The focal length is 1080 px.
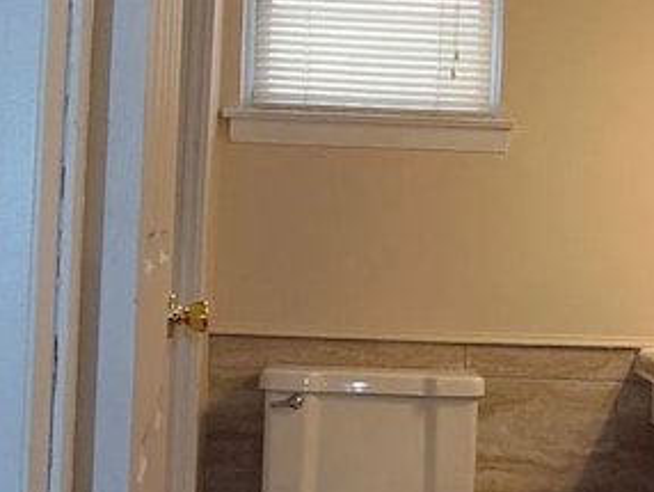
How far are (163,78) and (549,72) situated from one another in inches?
60.9

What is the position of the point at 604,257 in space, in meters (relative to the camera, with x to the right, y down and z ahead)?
(0.67, 0.03, 2.58)

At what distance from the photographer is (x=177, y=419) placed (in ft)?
7.76

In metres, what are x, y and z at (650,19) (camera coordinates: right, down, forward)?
(0.79, -0.55, 2.57)

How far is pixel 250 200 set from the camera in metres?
2.60

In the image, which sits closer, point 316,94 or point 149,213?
point 149,213

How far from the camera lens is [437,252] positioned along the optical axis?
2.59 m

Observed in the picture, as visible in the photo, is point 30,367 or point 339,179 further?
point 339,179

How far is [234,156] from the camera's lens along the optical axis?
260 centimetres

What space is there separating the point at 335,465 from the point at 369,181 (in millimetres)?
678

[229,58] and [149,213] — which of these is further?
[229,58]

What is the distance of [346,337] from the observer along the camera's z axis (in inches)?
102

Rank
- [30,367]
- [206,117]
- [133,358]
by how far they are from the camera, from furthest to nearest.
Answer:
[206,117], [133,358], [30,367]

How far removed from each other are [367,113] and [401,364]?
0.61 metres

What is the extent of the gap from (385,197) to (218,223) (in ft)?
1.32

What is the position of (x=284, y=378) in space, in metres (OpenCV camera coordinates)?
(-0.09, 0.29, 2.40)

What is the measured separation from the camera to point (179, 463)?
239cm

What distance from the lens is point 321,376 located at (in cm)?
239

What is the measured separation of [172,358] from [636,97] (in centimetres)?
126

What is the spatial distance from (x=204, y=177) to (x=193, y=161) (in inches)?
1.7

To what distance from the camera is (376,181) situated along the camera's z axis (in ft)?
8.52

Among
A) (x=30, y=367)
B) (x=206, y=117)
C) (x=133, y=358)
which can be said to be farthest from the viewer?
(x=206, y=117)

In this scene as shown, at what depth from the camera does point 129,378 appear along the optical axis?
0.97 m
